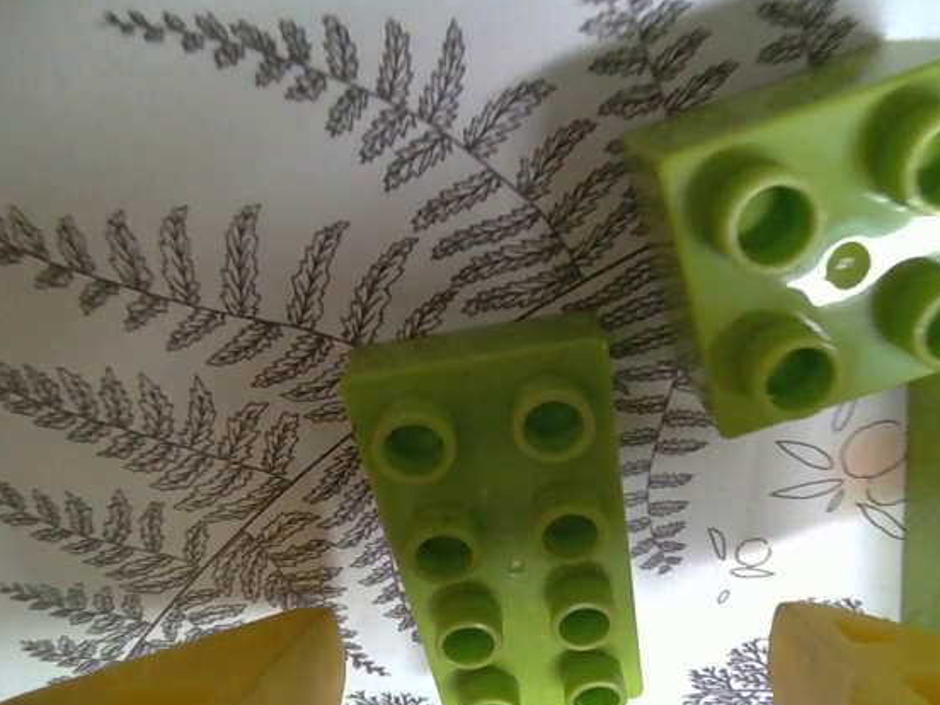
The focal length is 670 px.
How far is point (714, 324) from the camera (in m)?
0.07
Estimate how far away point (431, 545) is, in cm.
8.7
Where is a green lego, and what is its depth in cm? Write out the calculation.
Location: (501, 527)
Opposite edges: (391, 550), (623, 510)
Size in pixels = sqrt((623 - 391)^2 + (550 - 510)^2) = 235 px
Physical size ≈ 3.1 cm
Distance = focal length * physical size / size in pixels = 670 * 3.1 / 235 = 8.8 cm
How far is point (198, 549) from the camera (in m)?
0.10
